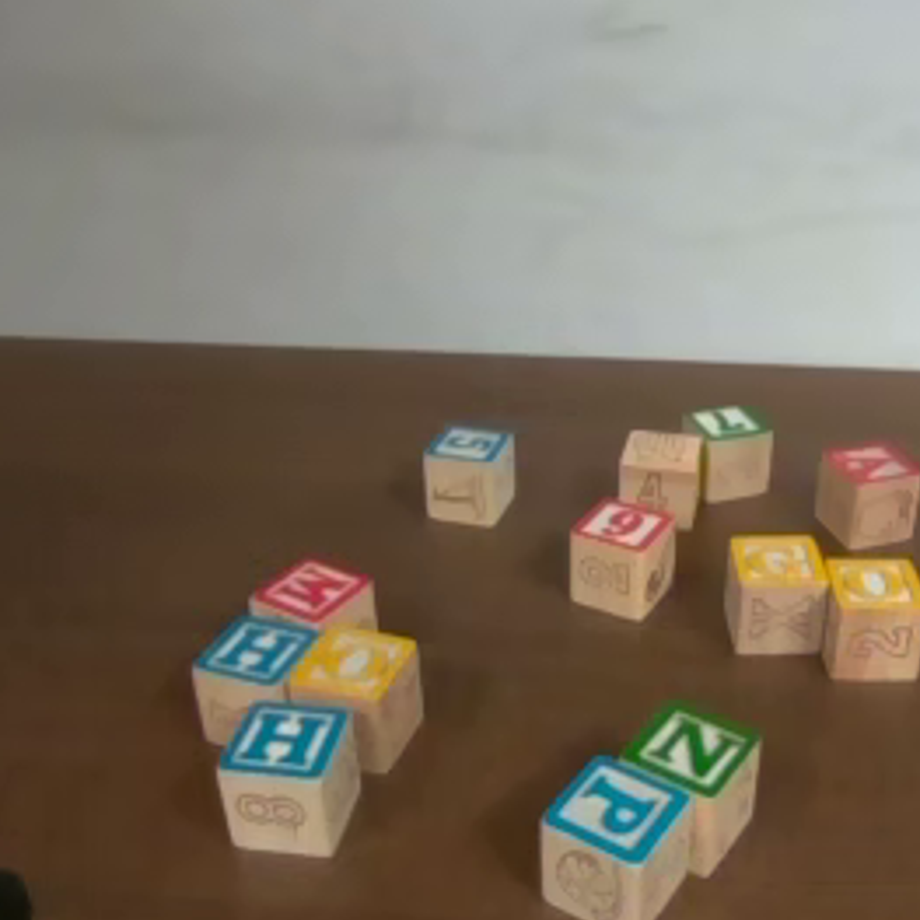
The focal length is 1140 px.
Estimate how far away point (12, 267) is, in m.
0.636
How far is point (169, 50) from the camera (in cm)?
56.7
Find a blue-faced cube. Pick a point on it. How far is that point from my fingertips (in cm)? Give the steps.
Where the fingertips would meet: pixel (575, 908), depth: about 9.5 cm
Blue-faced cube: pixel (292, 750), depth: about 31.2 cm
Ahead = object depth - fingertip depth = 31.2 - 9.5 = 21.7 cm
Right of the fingertips: about -8.0 cm
Down from the fingertips: about 3.3 cm
Total distance = sqrt(ahead^2 + right^2 + down^2) = sqrt(21.7^2 + (-8.0)^2 + 3.3^2) = 23.4 cm
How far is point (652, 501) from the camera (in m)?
0.465
